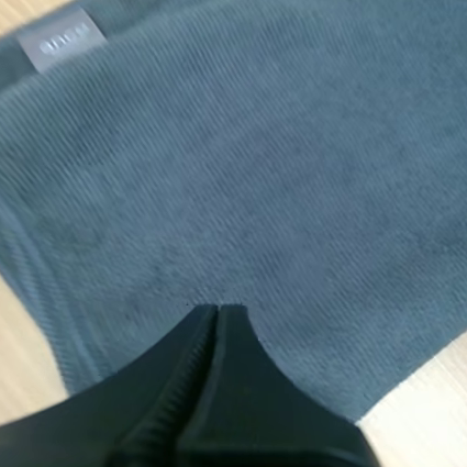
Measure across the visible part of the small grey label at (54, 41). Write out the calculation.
True size ≈ 3.3 cm
Endpoints: (26, 55), (93, 22)
Size in the image = √((93 − 26)² + (55 − 22)²) = 75 px
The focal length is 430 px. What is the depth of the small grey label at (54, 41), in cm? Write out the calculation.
Depth = focal length × true size ÷ size in the image = 430 × 3.3 ÷ 75 = 18.9 cm
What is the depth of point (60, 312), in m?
0.162
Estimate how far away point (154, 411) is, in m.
0.063
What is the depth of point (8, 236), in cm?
16.5
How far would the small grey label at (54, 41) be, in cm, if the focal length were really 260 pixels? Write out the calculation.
Depth = focal length × true size ÷ size in the image = 260 × 3.3 ÷ 75 = 11.4 cm
